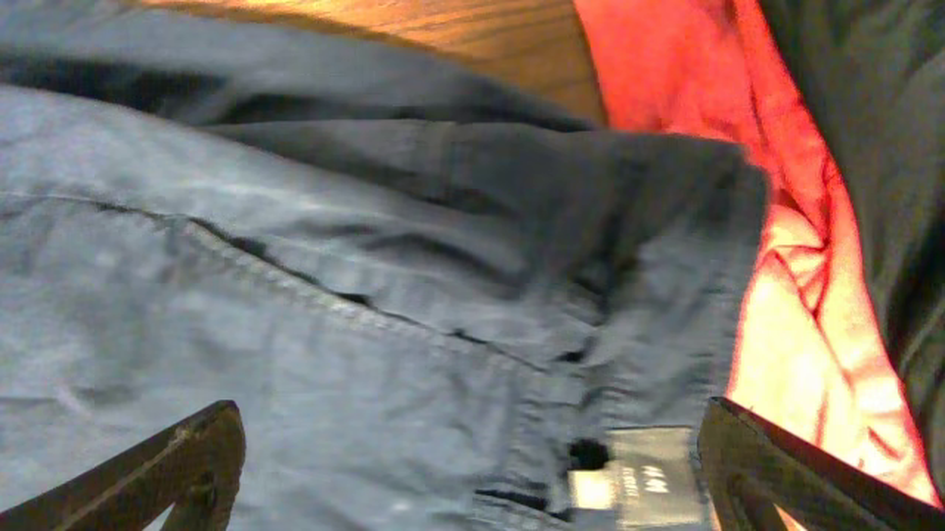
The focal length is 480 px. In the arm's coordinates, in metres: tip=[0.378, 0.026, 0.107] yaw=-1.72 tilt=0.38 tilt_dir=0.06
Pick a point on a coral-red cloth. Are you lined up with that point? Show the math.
Coral-red cloth: at (694, 75)
Spot straight below the gripper: (490, 332)
Gap right in the picture ≈ 0.079 m
Gap up in the picture ≈ 0.105 m
Picture right, in the arm's axes = (cos(yaw), sin(yaw)) = (cos(-1.72), sin(-1.72)) = (-0.149, -0.989)
Picture up, in the arm's axes = (-sin(yaw), cos(yaw)) = (0.989, -0.149)
Move = gap right × picture right + gap up × picture up = 0.079 × (-0.149, -0.989) + 0.105 × (0.989, -0.149) = (0.092, -0.094) m
Target = tip + move = (0.378, 0.026) + (0.092, -0.094) = (0.470, -0.068) m
Length of the move = √(0.092² + (-0.094)²) = 0.132 m
Lined up (within 0.02 m)? 0.132 ≥ 0.02, so no
